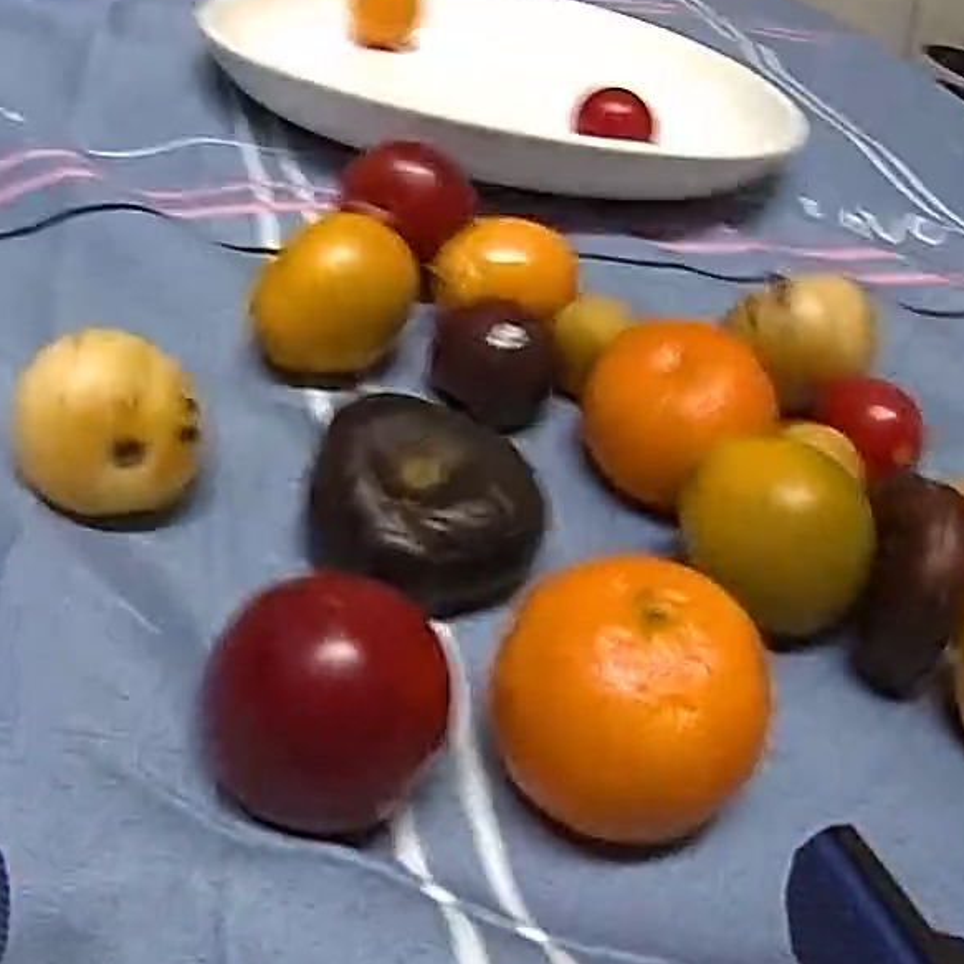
Q1. Is the small red fruit at <324, 696>'s width under 0.6 inches?
A) Yes
B) No
A1. B

Q2. Work out whether the small red fruit at <324, 696> or the white plate is the more distant one.
A) the small red fruit
B) the white plate
A2. B

Q3. Looking at this photo, what's the depth of the small orange fruit at <508, 257>?
A) 9.9 inches
B) 4.6 inches
A3. A

Q4. Now find how far the small red fruit at <324, 696> is from the small orange fruit at <508, 257>.
A) 11.8 inches
B) 6.0 inches
A4. B

